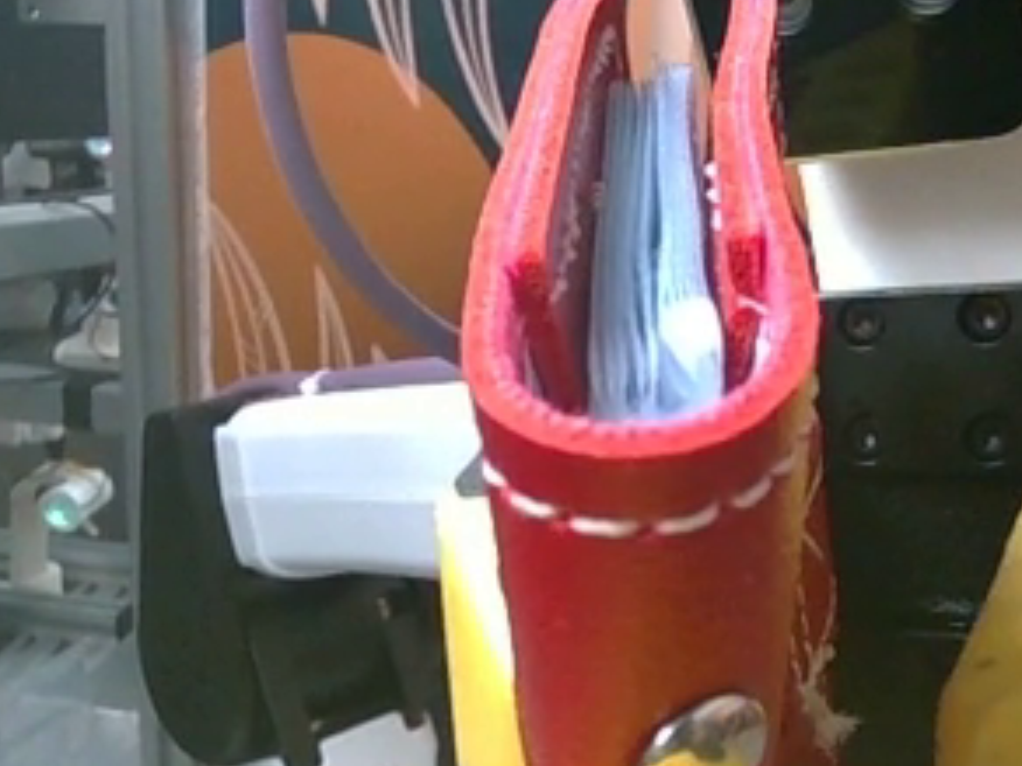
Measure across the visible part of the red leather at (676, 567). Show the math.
True span ~ 1.3 cm
Edge pixels: (500, 575), (801, 562)
Span in the image = sqrt((801 - 500)**2 + (575 - 562)**2) = 301 px
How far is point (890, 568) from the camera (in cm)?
18.3
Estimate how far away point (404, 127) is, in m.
0.687
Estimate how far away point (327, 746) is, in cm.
46.9
